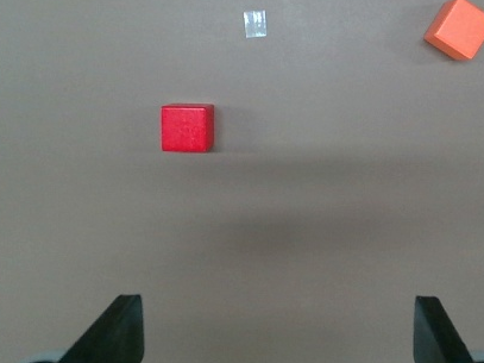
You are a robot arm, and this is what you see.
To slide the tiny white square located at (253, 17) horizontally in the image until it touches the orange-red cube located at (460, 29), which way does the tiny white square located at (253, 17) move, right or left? Right
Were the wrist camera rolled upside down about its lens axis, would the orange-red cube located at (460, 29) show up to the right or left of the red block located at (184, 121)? Left
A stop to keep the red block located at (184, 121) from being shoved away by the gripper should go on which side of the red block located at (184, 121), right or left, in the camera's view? Left
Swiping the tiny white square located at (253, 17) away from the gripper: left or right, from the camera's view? Left
